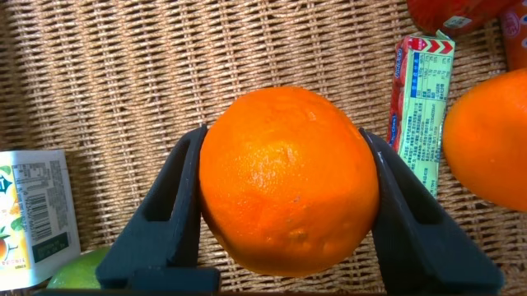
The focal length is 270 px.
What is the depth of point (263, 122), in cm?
8.6
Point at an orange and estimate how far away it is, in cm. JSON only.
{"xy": [288, 173], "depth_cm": 7.6}
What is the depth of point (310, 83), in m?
0.183
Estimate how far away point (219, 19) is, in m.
0.184
